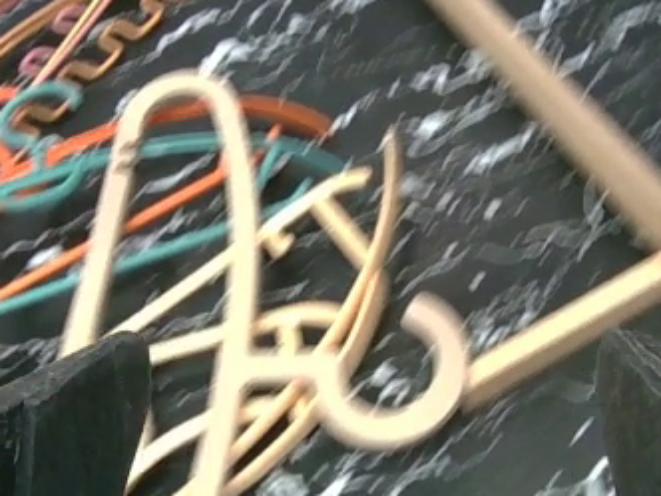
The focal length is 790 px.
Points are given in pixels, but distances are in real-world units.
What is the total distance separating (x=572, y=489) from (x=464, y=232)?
0.527 ft

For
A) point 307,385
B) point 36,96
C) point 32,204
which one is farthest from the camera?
point 36,96

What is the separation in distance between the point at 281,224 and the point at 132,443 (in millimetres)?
323

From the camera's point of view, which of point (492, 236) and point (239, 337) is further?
point (492, 236)

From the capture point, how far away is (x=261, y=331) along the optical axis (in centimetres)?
44.0

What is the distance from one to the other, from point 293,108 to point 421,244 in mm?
154

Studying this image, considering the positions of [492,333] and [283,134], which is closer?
[492,333]

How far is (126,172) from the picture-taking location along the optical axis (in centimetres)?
50.7

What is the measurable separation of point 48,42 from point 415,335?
17.13 inches

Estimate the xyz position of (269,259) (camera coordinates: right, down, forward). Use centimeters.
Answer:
(-3.6, 0.7, 48.6)

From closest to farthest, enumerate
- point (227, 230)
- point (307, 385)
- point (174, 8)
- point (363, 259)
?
point (307, 385), point (363, 259), point (227, 230), point (174, 8)

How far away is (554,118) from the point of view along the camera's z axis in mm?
458

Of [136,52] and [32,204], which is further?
[136,52]

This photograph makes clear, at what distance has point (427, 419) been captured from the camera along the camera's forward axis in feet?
1.212

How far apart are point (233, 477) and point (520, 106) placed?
28.2 centimetres

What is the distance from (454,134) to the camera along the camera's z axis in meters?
0.497

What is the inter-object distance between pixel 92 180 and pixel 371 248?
0.240 meters

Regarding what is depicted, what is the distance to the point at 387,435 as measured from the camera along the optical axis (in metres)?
0.372

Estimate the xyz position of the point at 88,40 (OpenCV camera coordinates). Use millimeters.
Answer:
(-193, -166, 654)

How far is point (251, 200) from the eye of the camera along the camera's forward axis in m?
0.469

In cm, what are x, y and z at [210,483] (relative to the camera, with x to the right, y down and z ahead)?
(-5.7, 11.3, 38.2)

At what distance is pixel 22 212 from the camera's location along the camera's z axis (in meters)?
0.576

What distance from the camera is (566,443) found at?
372 mm
